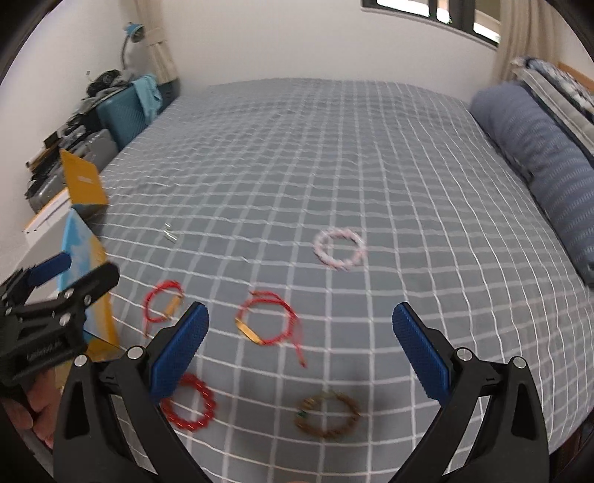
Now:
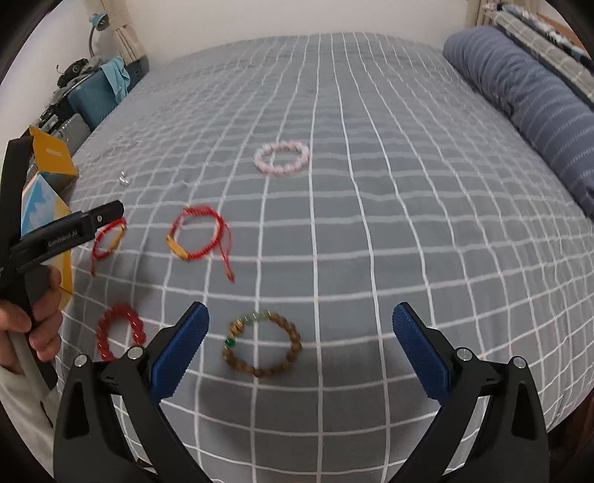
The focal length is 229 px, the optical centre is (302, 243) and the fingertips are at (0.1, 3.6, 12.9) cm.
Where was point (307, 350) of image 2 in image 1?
[363, 418]
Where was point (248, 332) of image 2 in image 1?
[318, 407]
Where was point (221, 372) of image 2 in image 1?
[295, 435]
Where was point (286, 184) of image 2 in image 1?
[345, 278]
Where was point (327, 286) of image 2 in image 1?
[381, 373]
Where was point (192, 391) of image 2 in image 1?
[268, 449]
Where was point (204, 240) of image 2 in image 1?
[275, 328]
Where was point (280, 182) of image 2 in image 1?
[340, 275]
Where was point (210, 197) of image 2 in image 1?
[275, 283]
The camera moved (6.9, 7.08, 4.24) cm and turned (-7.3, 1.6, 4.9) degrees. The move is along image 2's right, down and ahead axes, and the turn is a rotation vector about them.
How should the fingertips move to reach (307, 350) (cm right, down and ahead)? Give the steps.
Match in image 1: (363, 418)
Lens distortion: too large to triangulate
Estimated depth: about 16.3 cm
Right of the camera: about 0.4 cm
Down from the camera: about 8.3 cm
Offset = (right, down, depth) - fingertips = (0.4, 8.3, 16.3) - (0.1, 3.6, 12.9) = (0.3, 4.7, 3.4) cm
If I closed now, would that point be between the fingertips? no
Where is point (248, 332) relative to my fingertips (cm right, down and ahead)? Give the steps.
Match in image 1: (318, 407)
Lens distortion: too large to triangulate
Estimated depth: about 17.4 cm
Right of the camera: about -4.4 cm
Down from the camera: about 7.3 cm
Offset = (right, down, depth) - fingertips = (-4.4, 7.3, 17.4) - (0.1, 3.6, 12.9) = (-4.5, 3.7, 4.5) cm
If I closed now, would that point be between the fingertips? no
